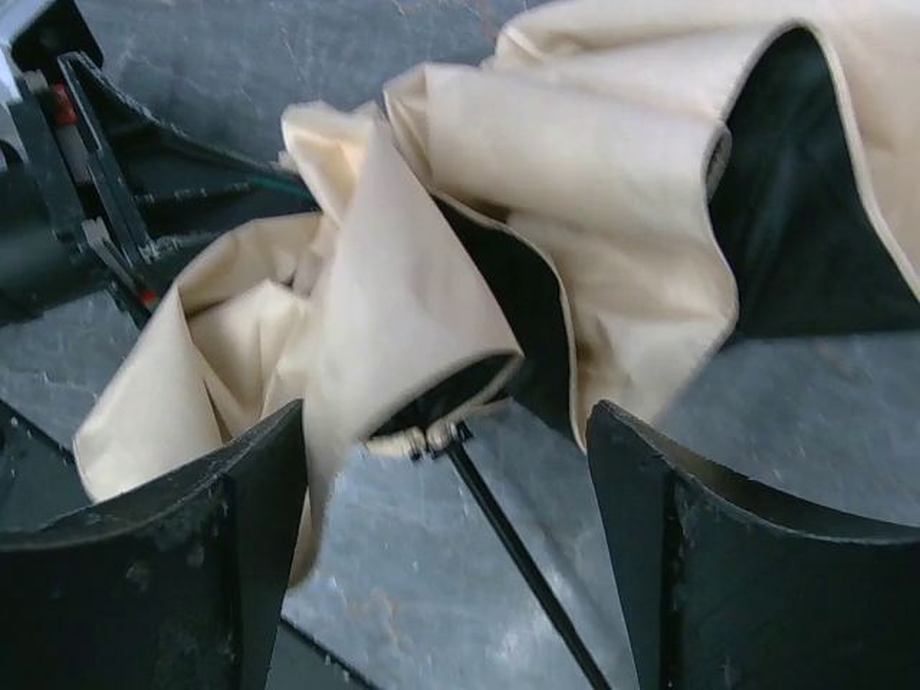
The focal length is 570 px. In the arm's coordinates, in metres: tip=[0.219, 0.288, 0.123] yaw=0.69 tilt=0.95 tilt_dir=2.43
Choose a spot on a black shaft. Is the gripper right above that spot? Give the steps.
Black shaft: at (457, 453)
Spot straight below the gripper: (469, 406)
Offset right in the image ≈ -0.016 m
Offset up in the image ≈ -0.023 m
Image right, in the arm's axes = (cos(yaw), sin(yaw)) = (cos(0.69), sin(0.69)) = (0.771, 0.637)
Image up, in the arm's axes = (-sin(yaw), cos(yaw)) = (-0.637, 0.771)
Move = offset right × image right + offset up × image up = -0.016 × (0.771, 0.637) + (-0.023) × (-0.637, 0.771) = (0.002, -0.028) m
New position = tip + move = (0.219, 0.288) + (0.002, -0.028) = (0.221, 0.260) m
Distance to move = √(0.002² + (-0.028)²) = 0.028 m
Lined up (within 0.02 m)? 0.028 ≥ 0.02, so no
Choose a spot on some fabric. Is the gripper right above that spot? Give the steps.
Fabric: at (601, 143)
Spot straight below the gripper: (469, 406)
Offset right in the image ≈ 0.040 m
Offset up in the image ≈ 0.066 m
Image right, in the arm's axes = (cos(yaw), sin(yaw)) = (cos(0.69), sin(0.69)) = (0.771, 0.637)
Image up, in the arm's axes = (-sin(yaw), cos(yaw)) = (-0.637, 0.771)
Move = offset right × image right + offset up × image up = 0.040 × (0.771, 0.637) + 0.066 × (-0.637, 0.771) = (-0.011, 0.076) m
New position = tip + move = (0.219, 0.288) + (-0.011, 0.076) = (0.208, 0.364) m
Distance to move = √((-0.011)² + 0.076²) = 0.077 m
Lined up (within 0.02 m)? 0.077 ≥ 0.02, so no
